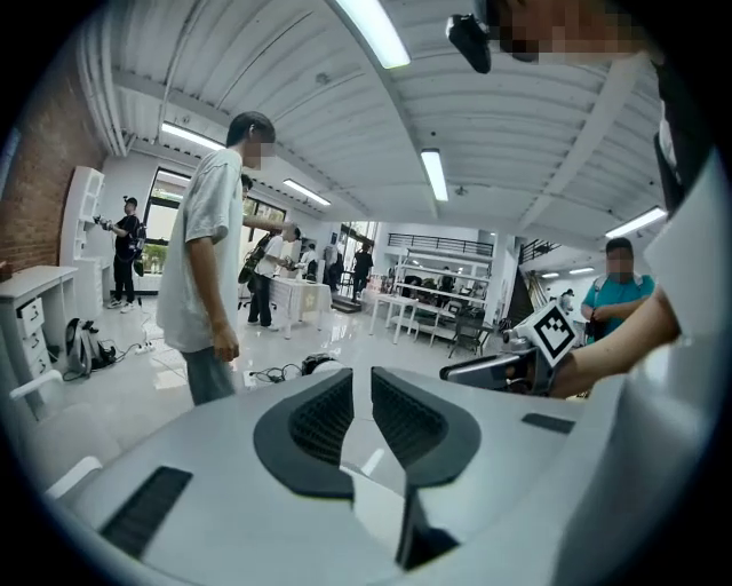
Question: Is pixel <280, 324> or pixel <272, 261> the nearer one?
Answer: Going with pixel <272, 261>.

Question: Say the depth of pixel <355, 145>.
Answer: Its depth is about 1.99m.

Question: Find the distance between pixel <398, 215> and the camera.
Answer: About 4.20m.

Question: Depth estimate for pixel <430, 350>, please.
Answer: 2.70m, roughly.

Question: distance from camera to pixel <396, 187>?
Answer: Maybe 3.00m.

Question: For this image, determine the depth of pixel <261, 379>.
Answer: It's roughly 1.28m from the lens.

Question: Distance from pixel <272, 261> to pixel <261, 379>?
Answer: approx 1.50m

